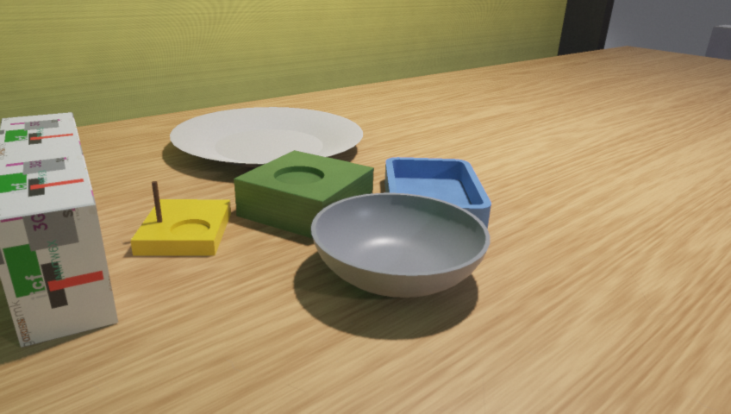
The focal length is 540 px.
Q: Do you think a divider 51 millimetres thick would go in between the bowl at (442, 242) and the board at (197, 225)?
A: yes
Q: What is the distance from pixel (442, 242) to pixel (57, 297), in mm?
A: 256
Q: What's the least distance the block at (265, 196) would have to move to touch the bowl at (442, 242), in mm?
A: 10
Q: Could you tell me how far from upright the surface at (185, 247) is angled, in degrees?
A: 0
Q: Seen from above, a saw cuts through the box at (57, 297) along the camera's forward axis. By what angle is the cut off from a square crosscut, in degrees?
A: 61
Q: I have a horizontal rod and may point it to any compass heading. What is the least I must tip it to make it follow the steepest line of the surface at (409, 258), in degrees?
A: 0
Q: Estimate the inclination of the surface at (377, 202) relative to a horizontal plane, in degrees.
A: 75
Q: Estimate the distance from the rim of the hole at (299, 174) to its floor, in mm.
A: 6
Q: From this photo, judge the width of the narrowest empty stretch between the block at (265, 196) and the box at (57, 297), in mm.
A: 107
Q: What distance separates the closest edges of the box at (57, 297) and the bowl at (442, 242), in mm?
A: 123
